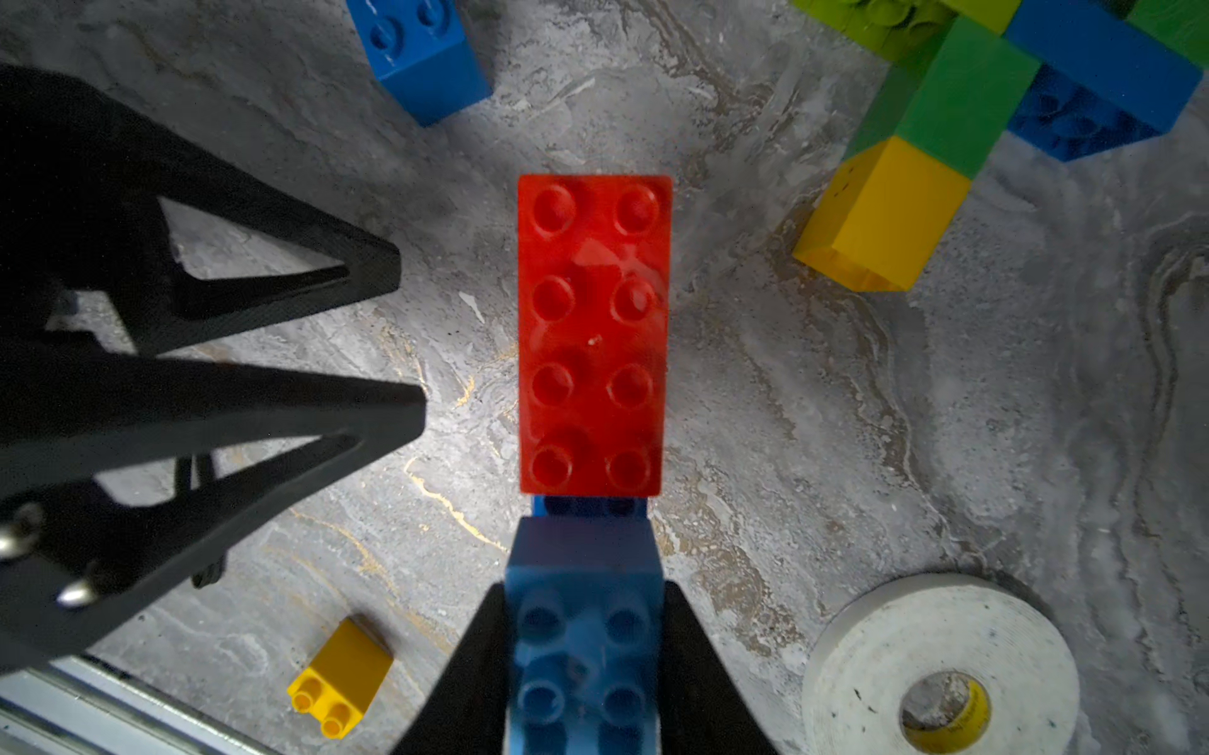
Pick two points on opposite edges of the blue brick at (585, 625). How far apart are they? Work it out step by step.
Actual size ≈ 3.0 cm
Endpoints: (510, 625), (662, 627)
Apparent size = √((662 − 510)² + (627 − 625)²) = 152 px
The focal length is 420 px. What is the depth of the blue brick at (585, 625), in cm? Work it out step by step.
Distance = focal length × actual size ÷ apparent size = 420 × 3.0 ÷ 152 = 8.3 cm
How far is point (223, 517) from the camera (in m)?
0.09
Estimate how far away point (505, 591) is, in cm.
8.4
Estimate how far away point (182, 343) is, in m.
0.13
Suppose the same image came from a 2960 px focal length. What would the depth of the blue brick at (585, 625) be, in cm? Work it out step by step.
Distance = focal length × actual size ÷ apparent size = 2960 × 3.0 ÷ 152 = 58.4 cm
